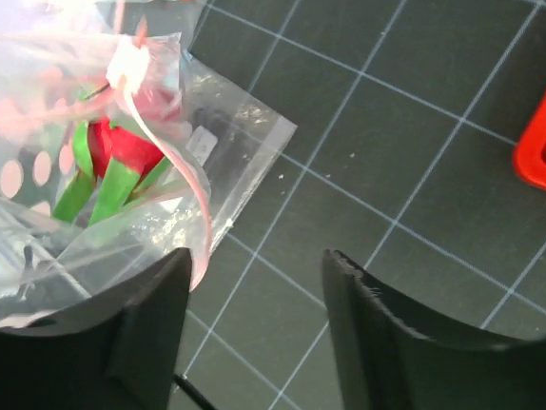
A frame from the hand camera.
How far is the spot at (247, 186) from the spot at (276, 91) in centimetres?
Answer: 10.8cm
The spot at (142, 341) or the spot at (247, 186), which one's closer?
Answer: The spot at (142, 341)
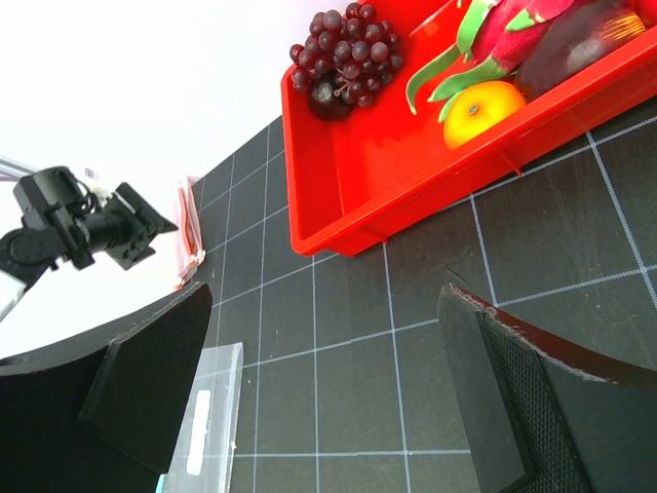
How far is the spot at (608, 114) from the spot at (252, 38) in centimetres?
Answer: 47.1cm
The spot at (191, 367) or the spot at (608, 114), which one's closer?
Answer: The spot at (191, 367)
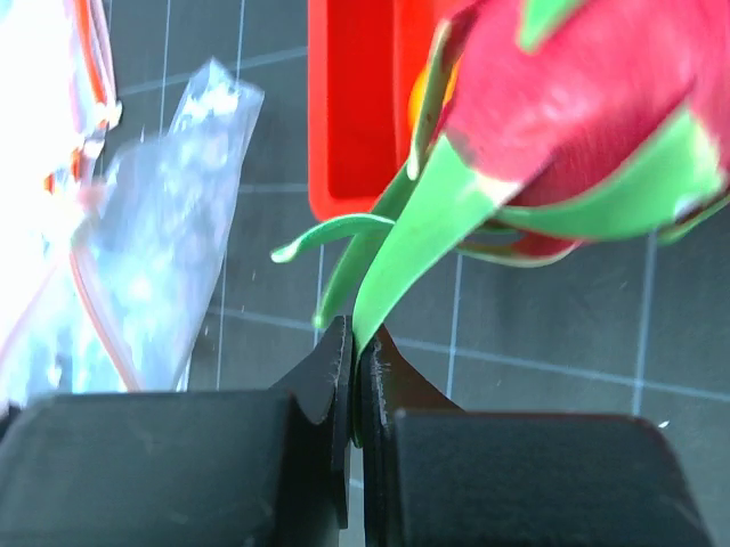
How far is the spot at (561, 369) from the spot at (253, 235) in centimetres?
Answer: 25.6cm
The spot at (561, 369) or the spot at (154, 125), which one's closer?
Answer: The spot at (561, 369)
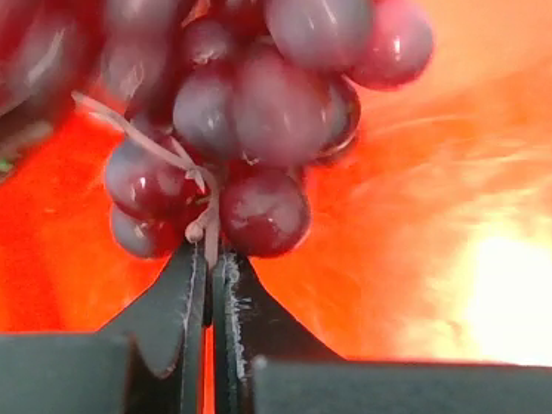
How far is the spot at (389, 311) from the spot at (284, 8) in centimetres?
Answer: 12.1cm
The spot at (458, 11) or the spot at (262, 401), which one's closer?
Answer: The spot at (262, 401)
